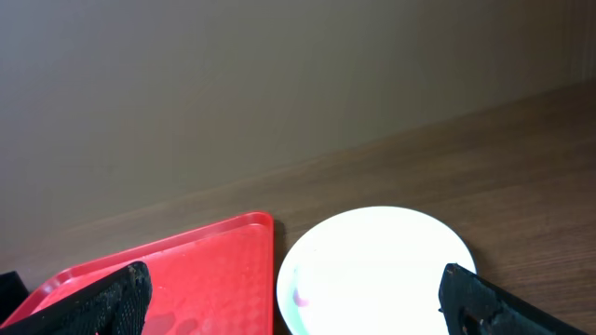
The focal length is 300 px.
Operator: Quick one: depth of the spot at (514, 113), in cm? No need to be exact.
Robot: 53 cm
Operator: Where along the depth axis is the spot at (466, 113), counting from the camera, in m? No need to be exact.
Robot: 0.59 m
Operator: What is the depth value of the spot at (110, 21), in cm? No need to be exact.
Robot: 53 cm
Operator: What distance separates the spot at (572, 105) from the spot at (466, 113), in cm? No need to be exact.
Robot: 15 cm
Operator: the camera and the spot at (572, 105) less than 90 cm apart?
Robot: Yep
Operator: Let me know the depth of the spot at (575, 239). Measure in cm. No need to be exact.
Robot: 28 cm
